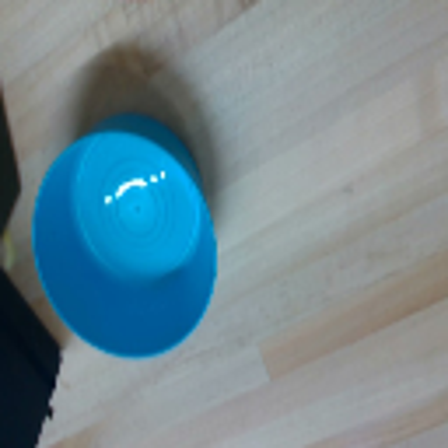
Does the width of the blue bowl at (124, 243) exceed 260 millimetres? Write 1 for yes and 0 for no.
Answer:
0
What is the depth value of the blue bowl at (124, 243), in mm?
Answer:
311 millimetres
